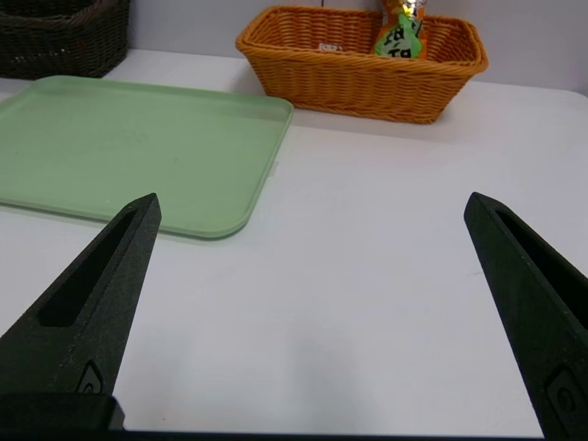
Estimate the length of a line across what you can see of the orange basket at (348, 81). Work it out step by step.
True size ~ 26.0 cm
Edge pixels: (246, 56), (477, 73)
Size in the image = sqrt((477 - 246)**2 + (73 - 56)**2) = 232 px
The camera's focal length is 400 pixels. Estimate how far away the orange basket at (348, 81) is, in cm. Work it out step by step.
Depth = focal length * true size / size in the image = 400 * 26.0 / 232 = 44.8 cm
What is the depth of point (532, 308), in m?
0.084
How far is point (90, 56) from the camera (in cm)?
57.1
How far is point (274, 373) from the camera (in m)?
0.260
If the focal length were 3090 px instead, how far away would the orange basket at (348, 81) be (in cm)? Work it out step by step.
Depth = focal length * true size / size in the image = 3090 * 26.0 / 232 = 346.3 cm
